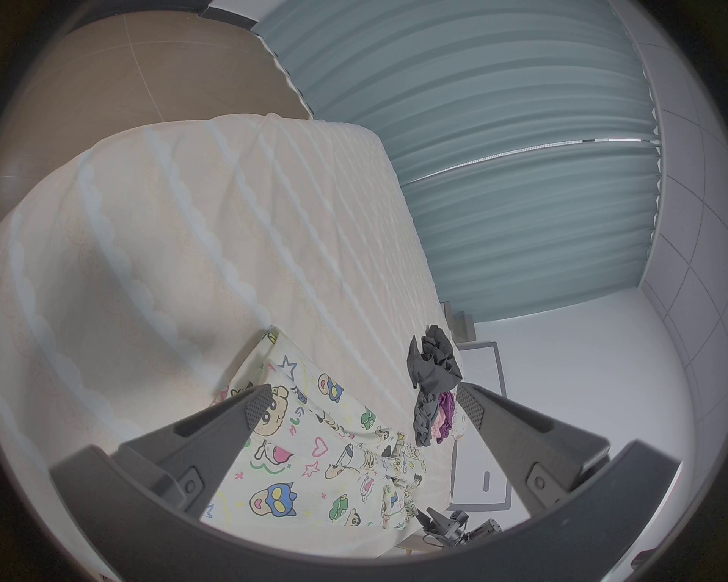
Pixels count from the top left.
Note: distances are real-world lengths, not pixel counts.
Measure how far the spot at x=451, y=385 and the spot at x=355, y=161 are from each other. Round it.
Just about 0.82 m.
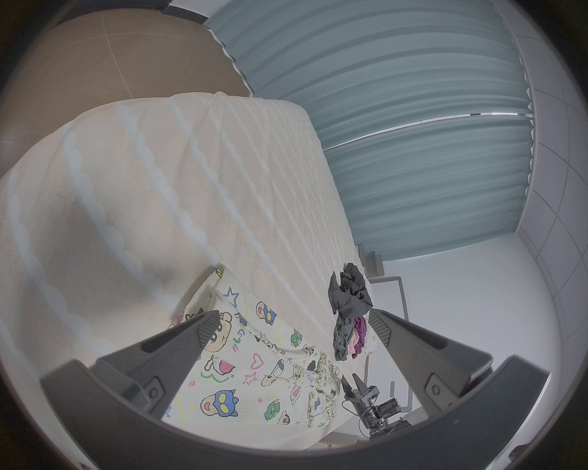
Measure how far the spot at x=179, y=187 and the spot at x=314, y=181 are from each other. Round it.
Just about 0.58 m.
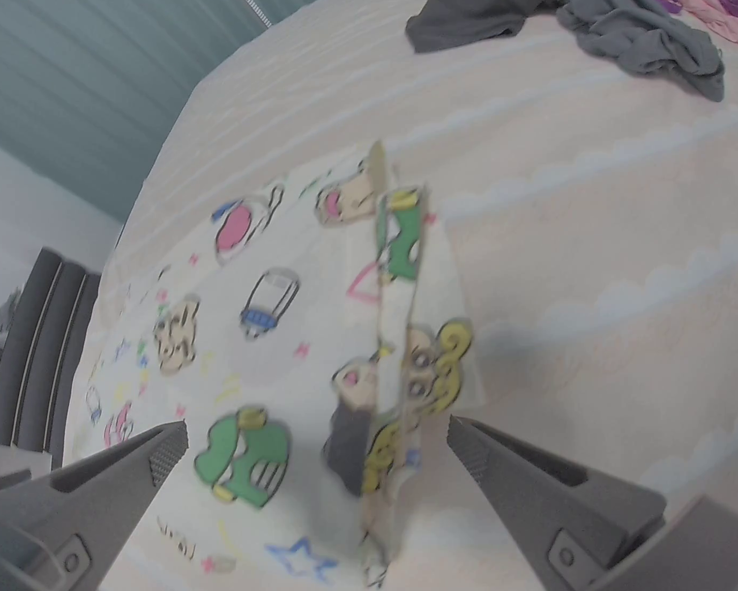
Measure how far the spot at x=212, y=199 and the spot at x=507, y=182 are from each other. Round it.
Just about 0.29 m.
